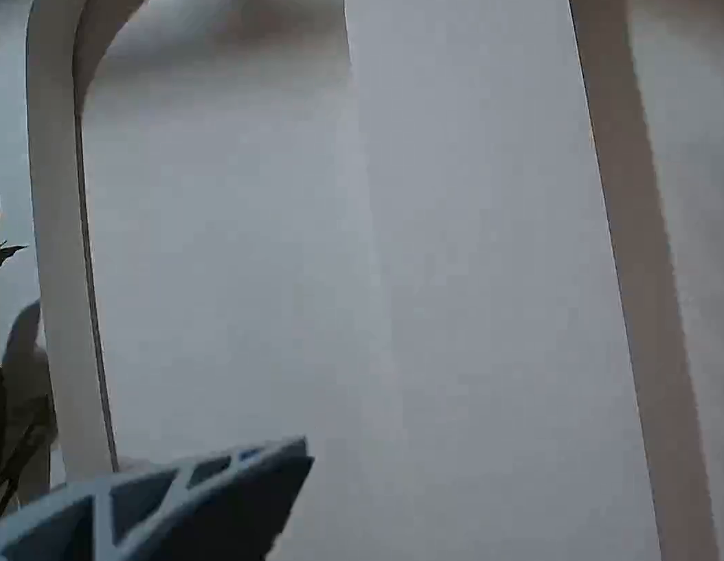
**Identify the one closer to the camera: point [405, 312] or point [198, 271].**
point [405, 312]

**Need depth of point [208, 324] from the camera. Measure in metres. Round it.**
1.7

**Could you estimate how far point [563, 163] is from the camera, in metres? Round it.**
1.4

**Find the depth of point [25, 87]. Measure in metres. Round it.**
1.7

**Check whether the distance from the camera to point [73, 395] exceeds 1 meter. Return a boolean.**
true

